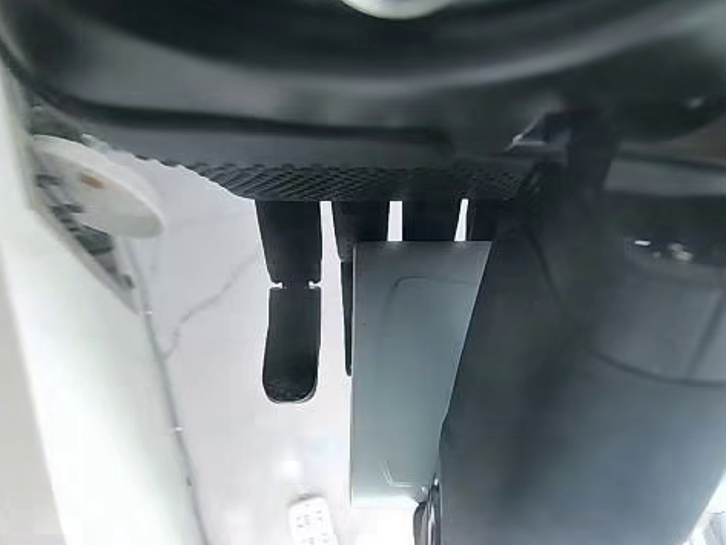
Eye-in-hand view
In this photo, does the spot at (x=300, y=246) lie less than 20 centimetres from the point the shot was taken from?

Yes.

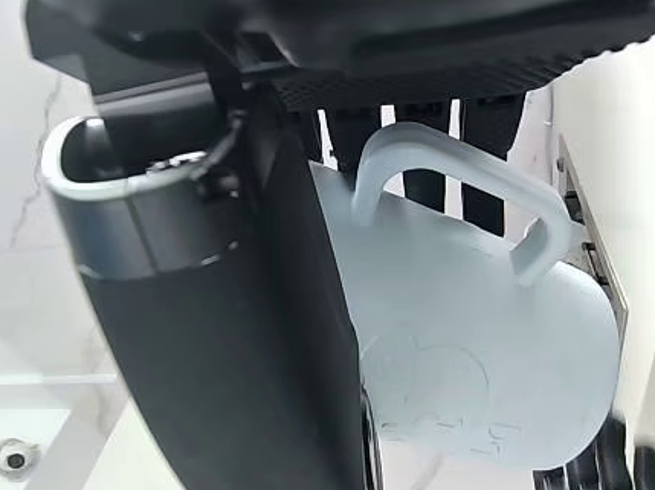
In this photo, does the spot at (x=481, y=376) lie less than 6 centimetres from the point the shot was taken from?

No.

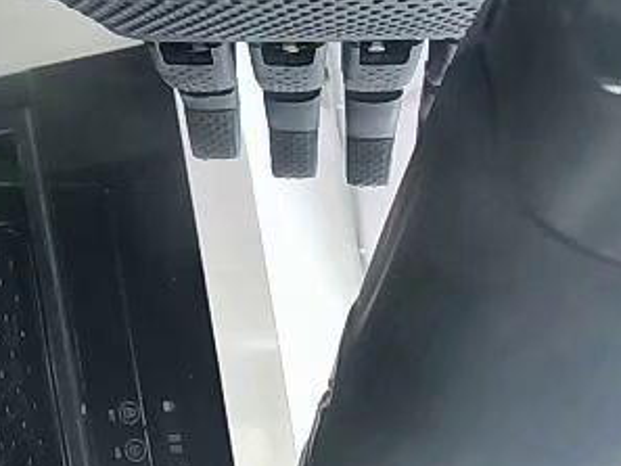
In this photo, does the spot at (x=389, y=381) lie less than 20 centimetres from the point the shot was taken from?

Yes.

